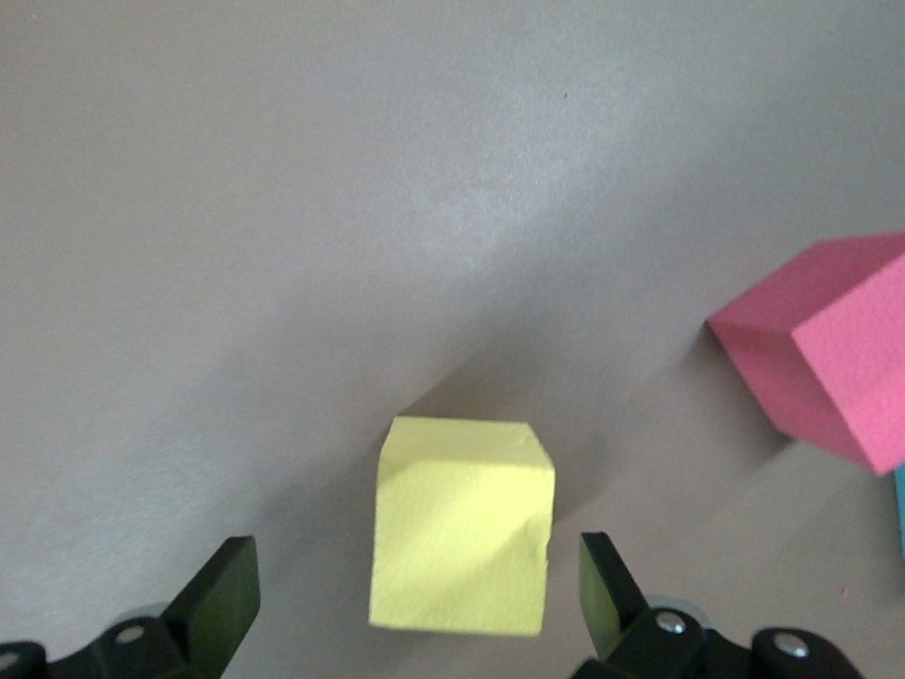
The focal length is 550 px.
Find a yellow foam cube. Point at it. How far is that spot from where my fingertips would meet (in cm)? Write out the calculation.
Where the fingertips would meet: pixel (419, 541), depth ≈ 16.4 cm
Yellow foam cube: pixel (463, 522), depth ≈ 17.6 cm
Ahead = object depth − fingertip depth = 17.6 − 16.4 = 1.2 cm
Right of the fingertips ≈ 1.3 cm
Down from the fingertips ≈ -0.1 cm
Total distance = √(ahead² + right² + down²) = √(1.2² + 1.3² + (-0.1)²) = 1.8 cm
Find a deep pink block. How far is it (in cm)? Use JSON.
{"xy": [812, 338], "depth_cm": 17.8}
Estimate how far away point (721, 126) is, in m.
0.23
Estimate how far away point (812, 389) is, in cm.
18.7
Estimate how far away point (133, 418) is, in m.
0.24
